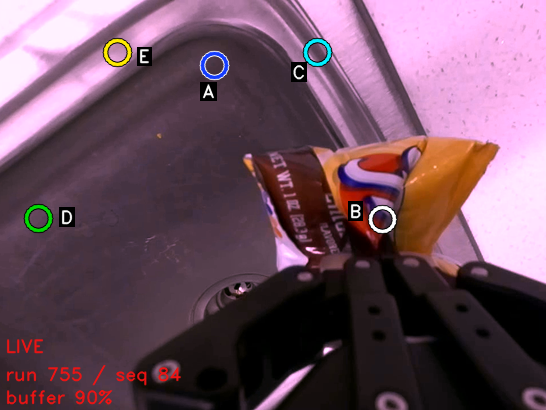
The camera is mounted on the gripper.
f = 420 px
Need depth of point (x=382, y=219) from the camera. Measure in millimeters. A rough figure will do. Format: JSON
{"result_mm": 142}

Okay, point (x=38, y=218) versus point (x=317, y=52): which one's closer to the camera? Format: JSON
{"result": "point (x=317, y=52)"}

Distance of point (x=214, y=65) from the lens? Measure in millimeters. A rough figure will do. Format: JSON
{"result_mm": 339}

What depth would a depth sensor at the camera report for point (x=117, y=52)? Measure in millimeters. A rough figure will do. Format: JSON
{"result_mm": 214}

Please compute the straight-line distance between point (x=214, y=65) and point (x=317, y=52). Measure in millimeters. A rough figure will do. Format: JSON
{"result_mm": 130}

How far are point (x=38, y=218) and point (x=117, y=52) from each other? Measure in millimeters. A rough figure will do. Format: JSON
{"result_mm": 220}

